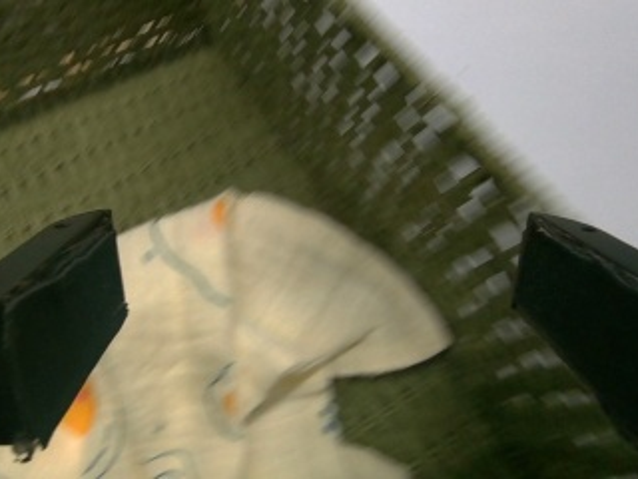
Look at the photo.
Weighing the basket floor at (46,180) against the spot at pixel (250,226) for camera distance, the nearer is the spot at pixel (250,226).
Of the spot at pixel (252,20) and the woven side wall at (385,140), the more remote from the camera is the spot at pixel (252,20).
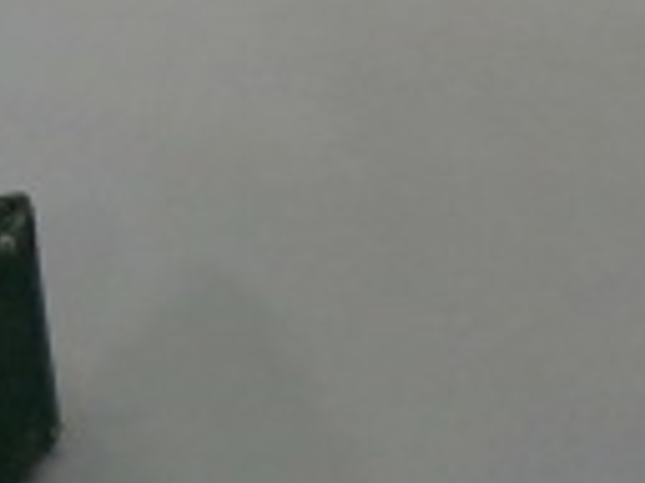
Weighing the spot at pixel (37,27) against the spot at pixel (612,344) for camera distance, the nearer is the spot at pixel (612,344).
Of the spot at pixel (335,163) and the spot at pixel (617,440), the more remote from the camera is the spot at pixel (335,163).
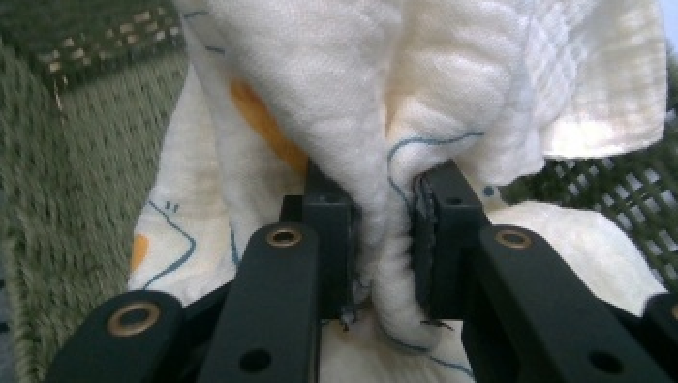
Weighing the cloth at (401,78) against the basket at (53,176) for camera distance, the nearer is the cloth.
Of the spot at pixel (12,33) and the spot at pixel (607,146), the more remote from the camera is the spot at pixel (12,33).
